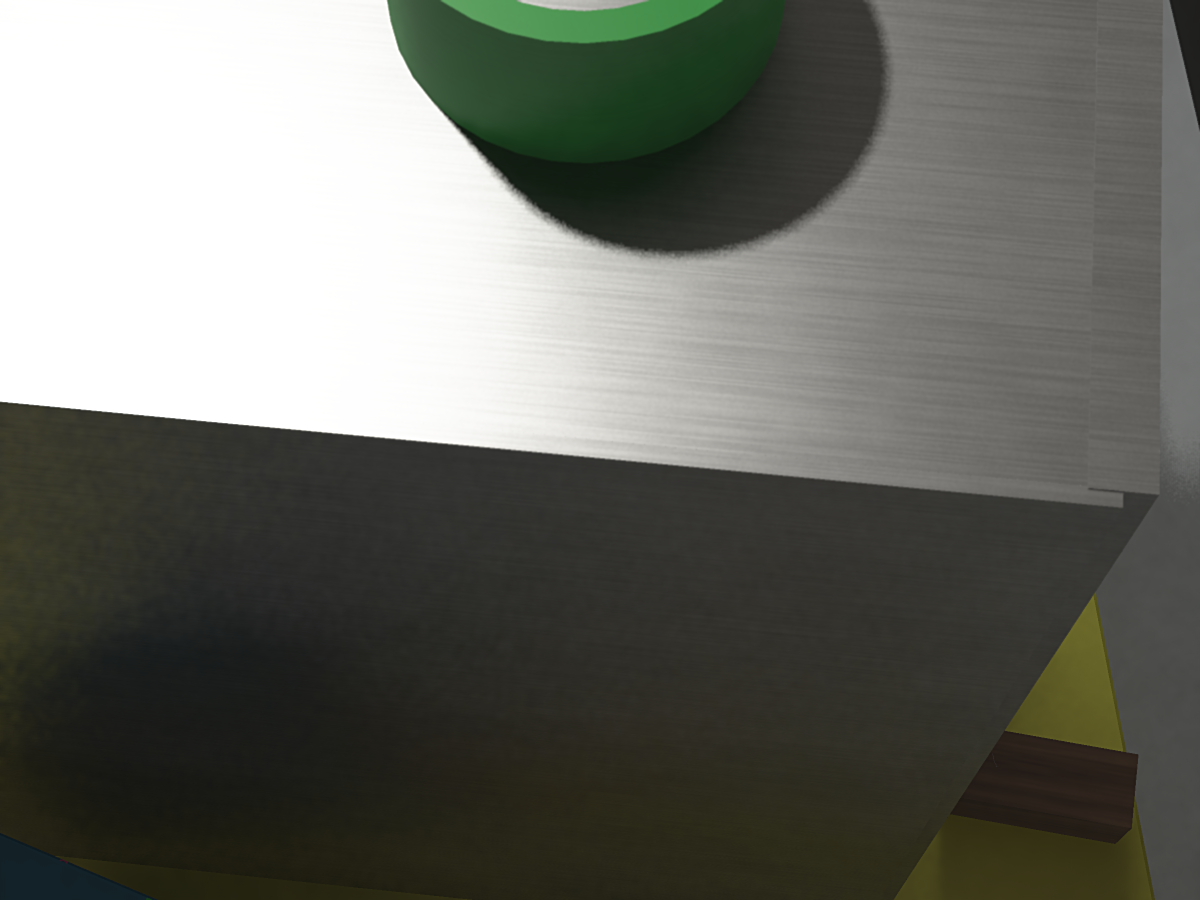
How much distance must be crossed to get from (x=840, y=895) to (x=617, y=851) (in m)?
0.098

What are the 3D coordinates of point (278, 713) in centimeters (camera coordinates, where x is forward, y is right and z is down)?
(67.6, -10.2, 8.4)

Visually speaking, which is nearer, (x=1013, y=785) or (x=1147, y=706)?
(x=1013, y=785)

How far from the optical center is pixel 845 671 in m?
0.569

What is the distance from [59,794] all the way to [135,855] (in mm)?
114

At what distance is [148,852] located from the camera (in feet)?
3.037

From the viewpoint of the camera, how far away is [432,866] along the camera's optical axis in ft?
2.908

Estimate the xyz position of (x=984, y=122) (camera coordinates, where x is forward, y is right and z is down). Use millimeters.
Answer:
(477, 86, -73)

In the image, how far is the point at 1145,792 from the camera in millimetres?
1658

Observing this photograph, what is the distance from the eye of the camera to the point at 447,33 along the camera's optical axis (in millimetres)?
443

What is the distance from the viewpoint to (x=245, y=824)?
33.31 inches

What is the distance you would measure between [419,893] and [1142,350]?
1.886 ft

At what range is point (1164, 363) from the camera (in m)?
1.796

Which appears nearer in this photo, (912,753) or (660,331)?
(660,331)

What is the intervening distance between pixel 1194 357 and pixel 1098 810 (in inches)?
37.17

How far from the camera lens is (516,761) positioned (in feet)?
2.301
